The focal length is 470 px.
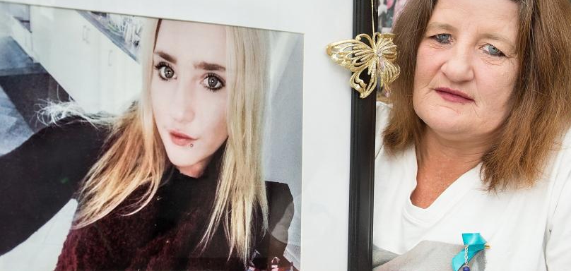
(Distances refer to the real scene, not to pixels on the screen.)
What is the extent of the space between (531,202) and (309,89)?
1.40ft

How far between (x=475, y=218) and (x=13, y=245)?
0.67 m

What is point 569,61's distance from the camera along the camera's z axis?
0.80 metres

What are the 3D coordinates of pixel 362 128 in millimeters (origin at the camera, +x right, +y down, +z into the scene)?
(116, -11, 699)

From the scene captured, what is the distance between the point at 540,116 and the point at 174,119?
612 millimetres

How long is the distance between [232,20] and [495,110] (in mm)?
473

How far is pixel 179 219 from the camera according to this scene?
22.6 inches

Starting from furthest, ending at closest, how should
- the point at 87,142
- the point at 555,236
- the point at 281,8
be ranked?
1. the point at 555,236
2. the point at 281,8
3. the point at 87,142

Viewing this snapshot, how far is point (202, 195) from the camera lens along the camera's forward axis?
0.59 metres

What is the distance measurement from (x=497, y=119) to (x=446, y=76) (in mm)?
125

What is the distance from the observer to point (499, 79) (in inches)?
29.7

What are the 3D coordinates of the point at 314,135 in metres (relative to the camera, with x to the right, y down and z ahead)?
(0.04, 0.00, 0.67)

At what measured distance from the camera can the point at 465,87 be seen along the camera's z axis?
29.5 inches

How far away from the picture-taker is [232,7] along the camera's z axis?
0.58 m

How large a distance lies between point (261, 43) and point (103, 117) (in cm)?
22

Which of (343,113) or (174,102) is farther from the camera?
(343,113)

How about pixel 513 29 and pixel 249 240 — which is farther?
pixel 513 29

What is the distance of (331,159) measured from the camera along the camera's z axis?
0.69 m

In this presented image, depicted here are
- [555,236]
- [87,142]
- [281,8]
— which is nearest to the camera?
[87,142]

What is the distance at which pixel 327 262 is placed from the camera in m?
0.69

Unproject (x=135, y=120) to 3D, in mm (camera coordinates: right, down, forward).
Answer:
(-173, -17, 541)

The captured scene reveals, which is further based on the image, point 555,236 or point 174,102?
point 555,236

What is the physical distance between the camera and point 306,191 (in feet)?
2.19
